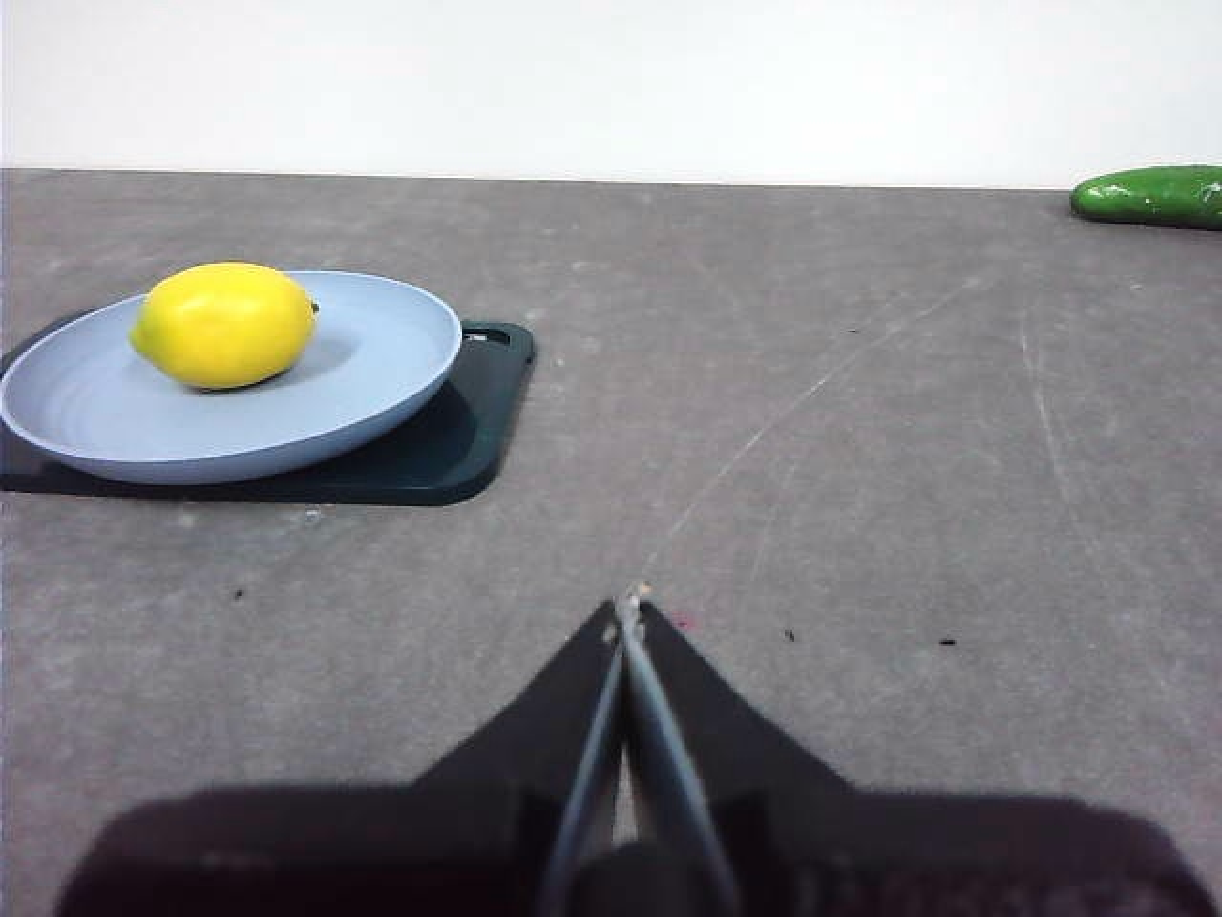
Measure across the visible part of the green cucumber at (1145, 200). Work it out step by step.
Actual span ≈ 4.1 cm
Edge pixels: (1145, 169), (1145, 224)
Apparent span = 224 - 169 = 55 px
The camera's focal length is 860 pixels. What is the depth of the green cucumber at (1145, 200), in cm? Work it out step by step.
Distance from the camera = focal length × actual span / apparent span = 860 × 4.1 / 55 = 64.1 cm
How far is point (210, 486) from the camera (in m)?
0.357
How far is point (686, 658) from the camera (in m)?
0.109
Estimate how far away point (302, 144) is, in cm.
73.4
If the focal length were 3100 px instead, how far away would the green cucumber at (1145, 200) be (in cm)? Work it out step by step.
Distance from the camera = focal length × actual span / apparent span = 3100 × 4.1 / 55 = 231.1 cm
